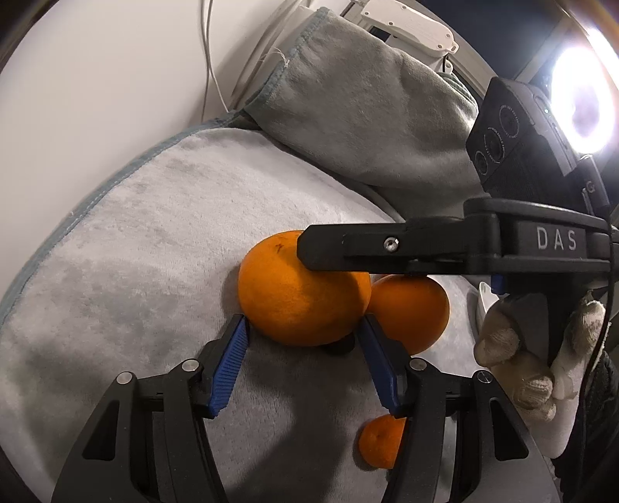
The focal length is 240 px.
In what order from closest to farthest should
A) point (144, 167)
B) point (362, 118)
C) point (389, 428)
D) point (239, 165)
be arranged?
1. point (389, 428)
2. point (144, 167)
3. point (239, 165)
4. point (362, 118)

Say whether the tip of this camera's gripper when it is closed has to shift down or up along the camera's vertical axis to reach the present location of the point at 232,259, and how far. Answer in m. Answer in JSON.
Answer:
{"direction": "up", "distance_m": 0.034}

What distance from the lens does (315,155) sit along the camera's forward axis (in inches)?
10.95

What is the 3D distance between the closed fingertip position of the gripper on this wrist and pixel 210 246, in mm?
74

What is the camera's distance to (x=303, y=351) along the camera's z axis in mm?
133

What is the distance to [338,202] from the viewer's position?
26.3 cm

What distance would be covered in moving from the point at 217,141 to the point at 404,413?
25.7 cm

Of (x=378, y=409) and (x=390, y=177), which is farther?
(x=390, y=177)

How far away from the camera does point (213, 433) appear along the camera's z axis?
0.262 ft

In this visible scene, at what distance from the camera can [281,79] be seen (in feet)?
0.648

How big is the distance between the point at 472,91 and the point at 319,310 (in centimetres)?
123.2

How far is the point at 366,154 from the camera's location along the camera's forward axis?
0.268 meters

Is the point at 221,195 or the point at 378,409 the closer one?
the point at 378,409

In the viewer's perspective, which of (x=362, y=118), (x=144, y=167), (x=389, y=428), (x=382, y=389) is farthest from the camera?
(x=362, y=118)

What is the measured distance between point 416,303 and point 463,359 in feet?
0.569

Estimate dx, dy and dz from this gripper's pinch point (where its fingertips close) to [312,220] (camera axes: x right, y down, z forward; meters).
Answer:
(0.007, -0.068, 0.087)

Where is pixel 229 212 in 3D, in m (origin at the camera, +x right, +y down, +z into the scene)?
(-0.056, -0.033, 0.169)

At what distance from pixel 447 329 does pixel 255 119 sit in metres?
0.333

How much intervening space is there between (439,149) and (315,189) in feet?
0.568

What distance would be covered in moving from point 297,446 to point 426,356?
0.153 metres

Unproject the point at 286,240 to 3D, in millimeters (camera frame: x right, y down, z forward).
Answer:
(-9, -8, 116)

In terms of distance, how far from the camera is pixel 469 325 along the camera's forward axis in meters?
0.277

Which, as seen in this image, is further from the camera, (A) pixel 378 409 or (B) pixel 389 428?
(A) pixel 378 409

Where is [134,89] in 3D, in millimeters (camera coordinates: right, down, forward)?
(-115, -113, 97)

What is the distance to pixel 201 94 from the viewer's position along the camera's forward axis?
7.54 inches

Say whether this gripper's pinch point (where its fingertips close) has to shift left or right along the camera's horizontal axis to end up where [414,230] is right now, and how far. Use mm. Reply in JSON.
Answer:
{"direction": "right", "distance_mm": 36}

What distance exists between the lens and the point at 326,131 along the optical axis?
258mm
